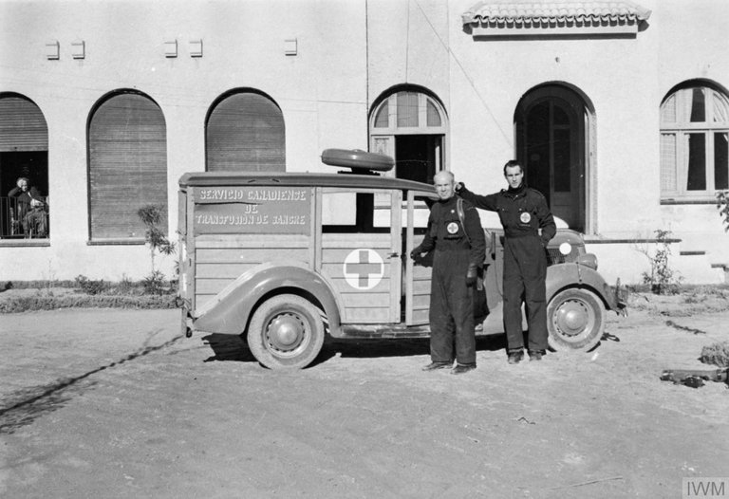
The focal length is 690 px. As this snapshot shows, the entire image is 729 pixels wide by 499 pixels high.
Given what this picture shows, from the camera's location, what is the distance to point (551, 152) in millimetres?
15016

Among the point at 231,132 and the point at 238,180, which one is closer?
the point at 238,180

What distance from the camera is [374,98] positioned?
13250 mm

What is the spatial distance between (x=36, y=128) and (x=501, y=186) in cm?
906

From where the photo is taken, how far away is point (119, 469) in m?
4.31

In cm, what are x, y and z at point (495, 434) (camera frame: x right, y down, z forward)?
(94, 133, 498)

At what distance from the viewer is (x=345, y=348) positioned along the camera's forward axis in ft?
27.1

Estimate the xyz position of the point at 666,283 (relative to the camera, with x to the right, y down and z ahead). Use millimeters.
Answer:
(5482, 611, 12570)

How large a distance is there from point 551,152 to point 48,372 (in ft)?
37.1

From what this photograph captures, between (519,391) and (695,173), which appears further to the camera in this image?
(695,173)

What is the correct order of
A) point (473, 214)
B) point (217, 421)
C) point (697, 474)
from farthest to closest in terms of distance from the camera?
point (473, 214)
point (217, 421)
point (697, 474)

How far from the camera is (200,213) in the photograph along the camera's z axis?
702 centimetres

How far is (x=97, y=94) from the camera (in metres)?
13.2

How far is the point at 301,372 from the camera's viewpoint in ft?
22.7

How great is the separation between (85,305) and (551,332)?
7887 millimetres

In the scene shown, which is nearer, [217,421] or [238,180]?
[217,421]

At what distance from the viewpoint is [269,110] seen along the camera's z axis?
1339 cm

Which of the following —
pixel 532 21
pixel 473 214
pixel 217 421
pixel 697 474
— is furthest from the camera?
pixel 532 21

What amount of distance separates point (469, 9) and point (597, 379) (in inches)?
339

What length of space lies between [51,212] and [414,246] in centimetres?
877

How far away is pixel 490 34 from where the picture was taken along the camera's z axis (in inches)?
508

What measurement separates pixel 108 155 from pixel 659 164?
419 inches

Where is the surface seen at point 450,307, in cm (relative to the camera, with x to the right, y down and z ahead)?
(84, 57, 681)
